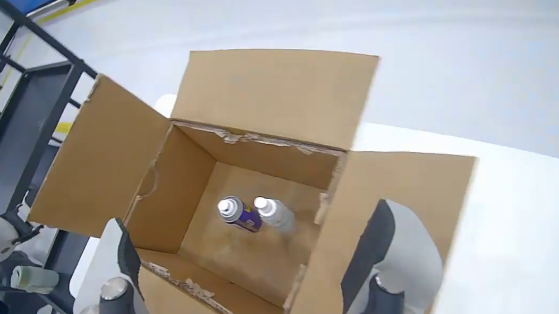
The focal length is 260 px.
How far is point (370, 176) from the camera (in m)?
0.274
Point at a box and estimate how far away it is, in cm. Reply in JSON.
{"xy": [257, 123], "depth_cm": 35.5}
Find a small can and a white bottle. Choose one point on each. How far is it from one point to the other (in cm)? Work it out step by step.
Small can: at (233, 210), depth ≈ 39.6 cm
White bottle: at (273, 212), depth ≈ 38.2 cm
Gap in the image plane ≈ 6.0 cm
Depth gap = 39.6 − 38.2 = 1.4 cm
Distance = √(gap in the image plane² + depth gap²) = √(6.0² + 1.4²) = 6.2 cm
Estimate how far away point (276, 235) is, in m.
0.455
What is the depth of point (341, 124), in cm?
30.4
